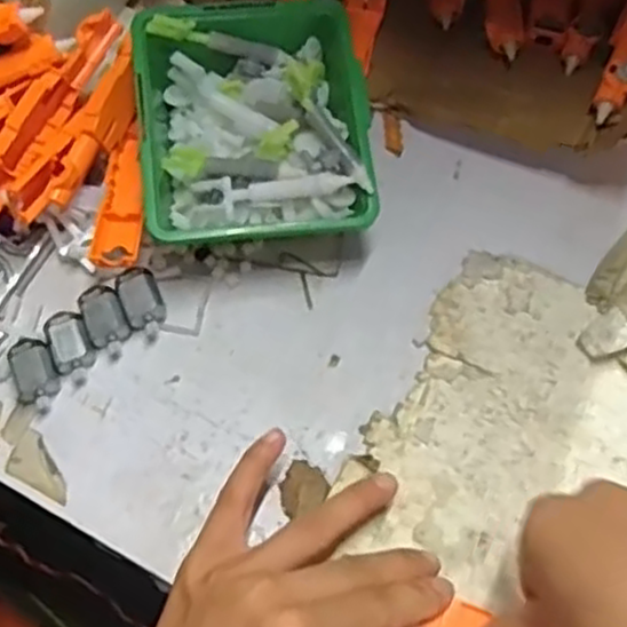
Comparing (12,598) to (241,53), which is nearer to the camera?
(241,53)

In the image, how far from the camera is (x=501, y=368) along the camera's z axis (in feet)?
1.348

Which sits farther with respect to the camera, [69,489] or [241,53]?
[241,53]

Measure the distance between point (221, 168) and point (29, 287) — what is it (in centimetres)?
11.5

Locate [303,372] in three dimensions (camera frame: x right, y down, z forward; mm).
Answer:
(-5, 28, 408)

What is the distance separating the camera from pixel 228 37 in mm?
420

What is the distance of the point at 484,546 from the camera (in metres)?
0.379

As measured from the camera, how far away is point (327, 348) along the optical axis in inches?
16.27

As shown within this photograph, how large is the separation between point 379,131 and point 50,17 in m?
0.183

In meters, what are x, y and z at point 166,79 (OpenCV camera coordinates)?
(-0.076, -0.121, 0.431)

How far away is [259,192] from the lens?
1.305 feet

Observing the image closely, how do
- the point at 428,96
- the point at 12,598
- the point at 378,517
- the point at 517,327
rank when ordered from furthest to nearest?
the point at 12,598 → the point at 428,96 → the point at 517,327 → the point at 378,517

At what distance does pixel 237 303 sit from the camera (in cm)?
42.2

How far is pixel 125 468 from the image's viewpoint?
0.388m

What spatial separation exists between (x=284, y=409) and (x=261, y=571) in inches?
3.61

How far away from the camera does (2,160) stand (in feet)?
1.303

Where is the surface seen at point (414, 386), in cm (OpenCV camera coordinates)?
(4.7, 3.4, 40.6)

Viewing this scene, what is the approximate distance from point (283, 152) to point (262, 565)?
19.2cm

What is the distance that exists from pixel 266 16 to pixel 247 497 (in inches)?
9.20

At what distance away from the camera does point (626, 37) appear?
0.426 m

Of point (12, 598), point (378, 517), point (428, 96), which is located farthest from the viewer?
point (12, 598)

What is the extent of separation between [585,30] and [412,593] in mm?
306
